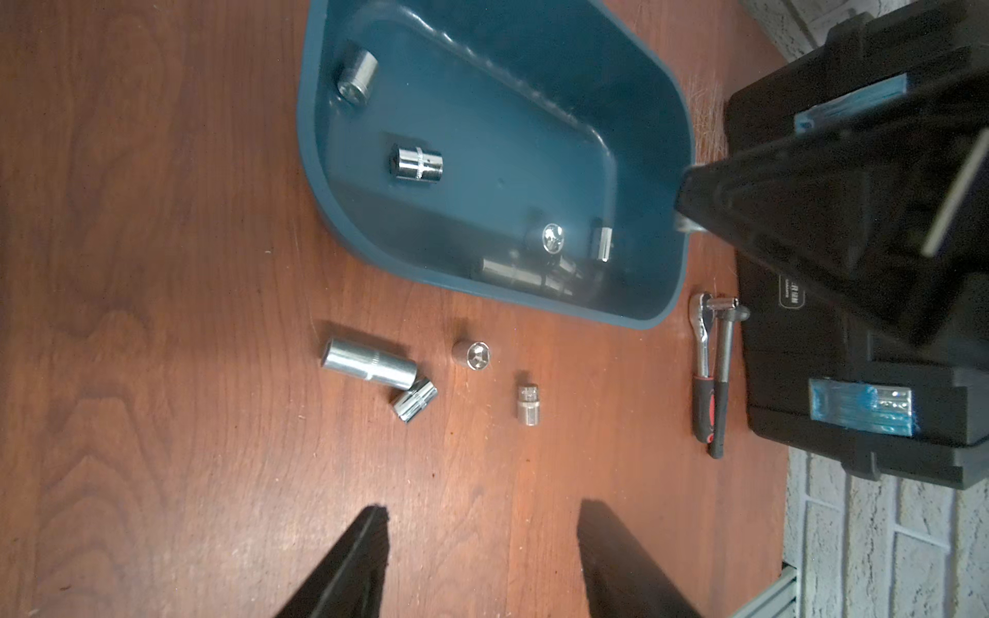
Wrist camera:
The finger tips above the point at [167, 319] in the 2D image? no
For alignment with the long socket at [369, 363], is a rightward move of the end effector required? no
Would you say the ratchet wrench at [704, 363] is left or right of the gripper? right
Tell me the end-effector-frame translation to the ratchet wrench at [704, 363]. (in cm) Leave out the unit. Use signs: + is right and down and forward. 23.5, 12.7, 24.9
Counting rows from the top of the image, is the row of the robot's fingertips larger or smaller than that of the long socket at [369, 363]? larger
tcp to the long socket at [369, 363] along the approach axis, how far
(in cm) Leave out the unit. 8.9
